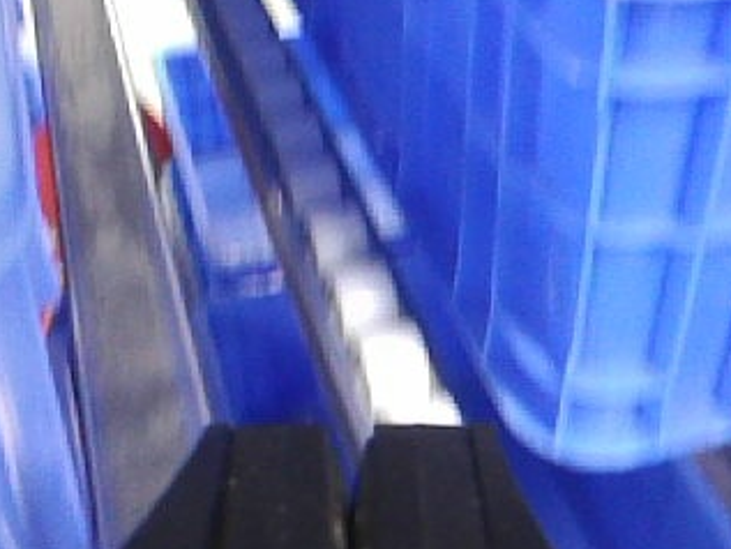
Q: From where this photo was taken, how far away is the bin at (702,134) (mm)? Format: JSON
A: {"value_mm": 283}
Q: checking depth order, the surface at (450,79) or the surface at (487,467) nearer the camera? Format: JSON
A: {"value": "surface at (487,467)"}
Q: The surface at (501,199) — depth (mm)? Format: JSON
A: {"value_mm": 340}
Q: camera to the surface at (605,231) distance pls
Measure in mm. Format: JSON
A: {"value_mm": 300}
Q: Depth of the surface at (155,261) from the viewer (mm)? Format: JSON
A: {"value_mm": 397}
